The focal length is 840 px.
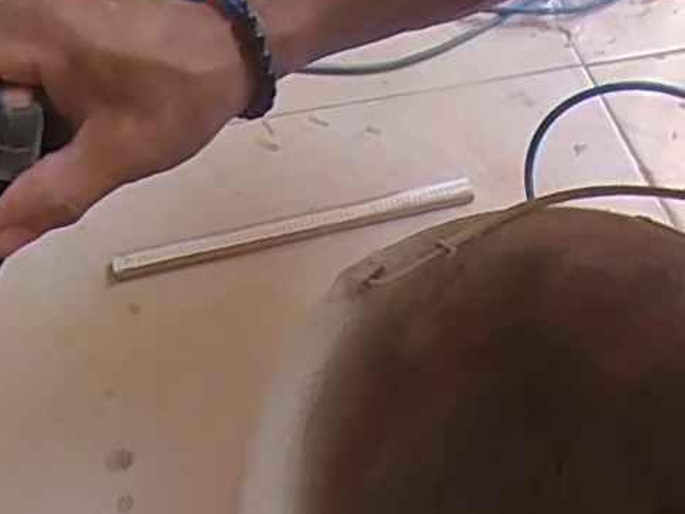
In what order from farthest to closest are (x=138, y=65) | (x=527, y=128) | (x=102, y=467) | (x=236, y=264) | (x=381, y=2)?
(x=527, y=128) > (x=236, y=264) > (x=102, y=467) > (x=381, y=2) > (x=138, y=65)

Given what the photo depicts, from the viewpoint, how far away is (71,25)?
271 millimetres

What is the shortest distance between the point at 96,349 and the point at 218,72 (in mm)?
255

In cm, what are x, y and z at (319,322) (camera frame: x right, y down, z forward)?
(-0.9, 2.6, 33.3)

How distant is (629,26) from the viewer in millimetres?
647

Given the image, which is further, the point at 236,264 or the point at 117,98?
the point at 236,264

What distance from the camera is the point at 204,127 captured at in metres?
0.310

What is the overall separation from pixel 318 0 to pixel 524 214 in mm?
125

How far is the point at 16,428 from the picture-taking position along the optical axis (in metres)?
0.473

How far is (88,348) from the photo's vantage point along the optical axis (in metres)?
0.504

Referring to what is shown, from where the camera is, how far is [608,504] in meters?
0.382

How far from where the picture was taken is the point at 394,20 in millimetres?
370

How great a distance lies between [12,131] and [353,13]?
146mm

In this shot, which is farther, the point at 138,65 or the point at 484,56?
the point at 484,56

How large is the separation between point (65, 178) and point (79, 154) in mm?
10

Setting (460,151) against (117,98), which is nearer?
(117,98)

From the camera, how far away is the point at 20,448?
1.532ft

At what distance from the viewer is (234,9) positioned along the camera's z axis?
1.021 feet

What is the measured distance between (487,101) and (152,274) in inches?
10.47

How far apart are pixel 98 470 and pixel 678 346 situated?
309mm

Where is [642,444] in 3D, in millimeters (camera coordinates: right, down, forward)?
(141, 88, 386)

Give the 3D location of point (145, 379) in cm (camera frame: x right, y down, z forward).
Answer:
(-11.5, 7.2, 49.6)

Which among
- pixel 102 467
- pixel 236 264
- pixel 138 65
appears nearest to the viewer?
pixel 138 65
